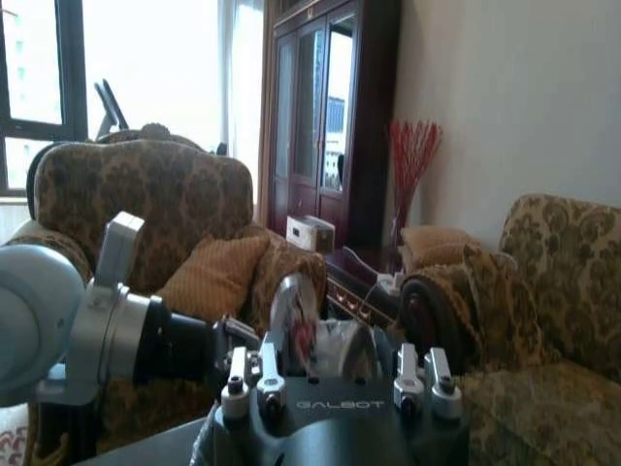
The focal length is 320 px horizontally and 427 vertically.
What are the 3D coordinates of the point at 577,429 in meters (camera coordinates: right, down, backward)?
(0.818, 0.446, -0.971)

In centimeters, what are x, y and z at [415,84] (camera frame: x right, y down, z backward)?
(81.3, -91.6, -251.1)

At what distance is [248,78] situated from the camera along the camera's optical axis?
12.524 feet

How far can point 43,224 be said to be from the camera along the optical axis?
4.443 ft

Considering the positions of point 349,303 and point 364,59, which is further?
point 364,59

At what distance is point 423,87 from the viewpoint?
2449 millimetres

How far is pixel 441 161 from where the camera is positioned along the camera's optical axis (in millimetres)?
2316

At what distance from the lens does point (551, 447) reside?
3.074 ft

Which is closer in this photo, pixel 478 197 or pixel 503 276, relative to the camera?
pixel 503 276

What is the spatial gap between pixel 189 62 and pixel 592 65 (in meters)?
3.618

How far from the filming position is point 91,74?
3.183 m

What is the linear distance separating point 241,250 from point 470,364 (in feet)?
3.426

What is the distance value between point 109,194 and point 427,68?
7.277ft

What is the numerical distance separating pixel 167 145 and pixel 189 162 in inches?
4.94

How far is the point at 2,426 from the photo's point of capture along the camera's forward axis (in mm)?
1066

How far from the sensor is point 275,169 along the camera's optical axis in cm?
378.2

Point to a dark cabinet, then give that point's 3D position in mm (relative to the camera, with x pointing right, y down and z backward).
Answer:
(325, 117), at (105, -813, -2848)

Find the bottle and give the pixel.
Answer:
[303,327]

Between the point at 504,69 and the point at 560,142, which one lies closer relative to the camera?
the point at 560,142
